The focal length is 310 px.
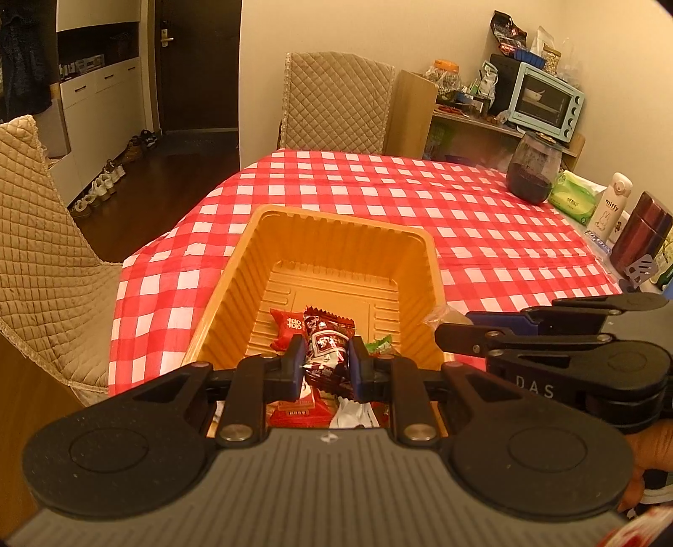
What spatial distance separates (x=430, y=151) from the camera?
1444 millimetres

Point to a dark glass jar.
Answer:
(532, 171)

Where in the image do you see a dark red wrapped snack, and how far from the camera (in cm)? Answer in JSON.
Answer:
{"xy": [327, 349], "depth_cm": 14.7}

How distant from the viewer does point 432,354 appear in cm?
25.9

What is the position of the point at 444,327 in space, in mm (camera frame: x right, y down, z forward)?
(75, 40, 190)

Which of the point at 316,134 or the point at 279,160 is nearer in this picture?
the point at 279,160

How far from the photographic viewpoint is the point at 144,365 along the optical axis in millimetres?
281

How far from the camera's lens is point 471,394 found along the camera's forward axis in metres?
0.07

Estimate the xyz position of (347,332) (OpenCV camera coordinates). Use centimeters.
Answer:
(1.0, 3.4, 15.9)

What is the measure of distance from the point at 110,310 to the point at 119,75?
7.627 ft

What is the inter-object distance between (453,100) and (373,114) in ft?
1.25

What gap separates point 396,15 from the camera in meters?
1.05

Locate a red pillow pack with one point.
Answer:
[287,326]

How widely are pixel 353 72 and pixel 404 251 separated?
3.298ft

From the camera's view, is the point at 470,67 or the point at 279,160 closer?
the point at 279,160

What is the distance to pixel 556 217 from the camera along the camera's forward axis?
0.61 meters

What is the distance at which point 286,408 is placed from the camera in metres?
0.24

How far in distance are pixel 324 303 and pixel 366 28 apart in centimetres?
133.0

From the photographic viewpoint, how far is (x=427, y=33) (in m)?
1.10

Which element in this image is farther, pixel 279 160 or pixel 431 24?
pixel 431 24

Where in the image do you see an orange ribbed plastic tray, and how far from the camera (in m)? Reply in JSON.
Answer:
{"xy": [337, 236], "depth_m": 0.377}
